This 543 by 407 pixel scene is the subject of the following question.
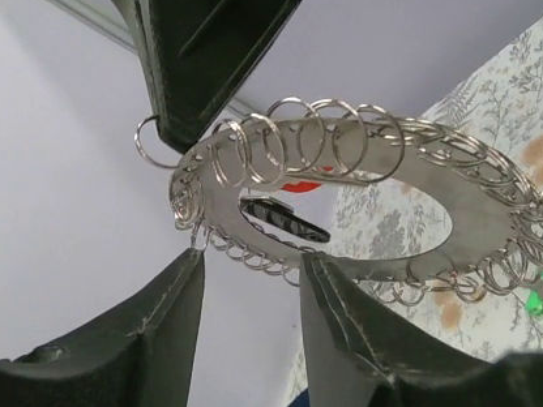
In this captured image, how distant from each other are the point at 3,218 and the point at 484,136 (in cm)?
68.1

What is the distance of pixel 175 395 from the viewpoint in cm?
9.1

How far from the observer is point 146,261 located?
805 millimetres

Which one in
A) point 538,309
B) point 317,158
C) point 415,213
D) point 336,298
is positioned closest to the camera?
point 336,298

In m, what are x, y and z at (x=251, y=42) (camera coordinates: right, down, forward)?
(-0.008, -0.064, 0.202)

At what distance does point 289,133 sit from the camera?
0.16 meters

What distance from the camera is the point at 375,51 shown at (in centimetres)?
85.9

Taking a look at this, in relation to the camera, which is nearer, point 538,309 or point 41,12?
point 538,309

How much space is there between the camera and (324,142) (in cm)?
15.9

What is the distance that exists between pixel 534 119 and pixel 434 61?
11.41 inches

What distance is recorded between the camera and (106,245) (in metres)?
0.79

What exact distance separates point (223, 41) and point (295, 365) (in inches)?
27.20

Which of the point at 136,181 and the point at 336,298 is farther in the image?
the point at 136,181

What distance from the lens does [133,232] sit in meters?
0.82

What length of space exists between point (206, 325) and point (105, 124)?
1.270 ft

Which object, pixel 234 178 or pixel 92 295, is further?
pixel 92 295

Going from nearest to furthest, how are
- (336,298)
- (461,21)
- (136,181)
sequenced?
1. (336,298)
2. (461,21)
3. (136,181)

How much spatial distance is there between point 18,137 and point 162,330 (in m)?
0.81

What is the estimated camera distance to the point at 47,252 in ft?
2.42

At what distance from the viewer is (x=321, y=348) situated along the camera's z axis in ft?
0.31

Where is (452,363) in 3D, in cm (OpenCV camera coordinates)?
(2.5, 2.2, 7.1)

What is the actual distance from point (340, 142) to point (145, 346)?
0.10m

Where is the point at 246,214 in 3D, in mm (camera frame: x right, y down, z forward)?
(-10, 4, 196)
